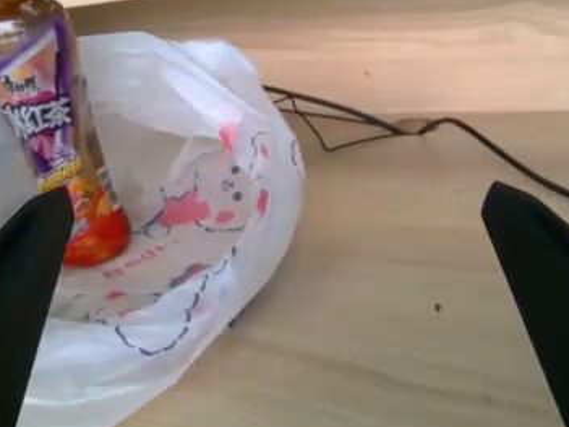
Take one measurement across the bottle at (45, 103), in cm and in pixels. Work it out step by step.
Real span: about 5.4 cm
Edges: (7, 116), (84, 91)
Span in the image = sqrt((84 - 7)^2 + (116 - 91)^2) = 81 px
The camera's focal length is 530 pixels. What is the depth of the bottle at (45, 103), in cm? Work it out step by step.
Depth = focal length * real span / span in the image = 530 * 5.4 / 81 = 35.3 cm
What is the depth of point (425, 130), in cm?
52.0
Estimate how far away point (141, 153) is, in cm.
46.3
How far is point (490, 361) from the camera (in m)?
0.269
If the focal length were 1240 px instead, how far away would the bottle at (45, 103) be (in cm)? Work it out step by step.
Depth = focal length * real span / span in the image = 1240 * 5.4 / 81 = 82.7 cm
